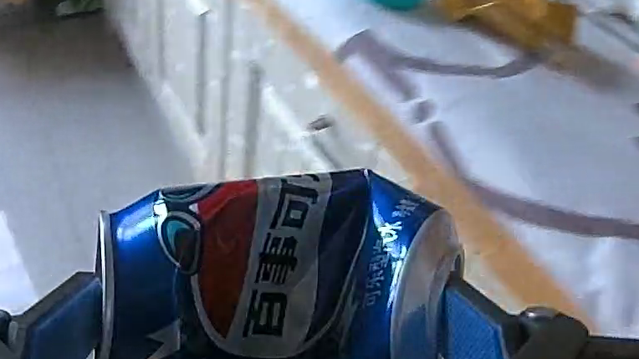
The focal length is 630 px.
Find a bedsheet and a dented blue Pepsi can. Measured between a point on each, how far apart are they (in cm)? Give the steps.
Bedsheet: pixel (580, 159), depth ≈ 31.5 cm
Dented blue Pepsi can: pixel (273, 314), depth ≈ 13.6 cm
Gap across the image ≈ 17.4 cm
Depth gap = 31.5 - 13.6 = 17.9 cm
Total distance = √(gap across the image² + depth gap²) = √(17.4² + 17.9²) = 25.0 cm
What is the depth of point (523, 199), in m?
0.298
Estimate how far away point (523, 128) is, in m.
0.333
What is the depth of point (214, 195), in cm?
14.3
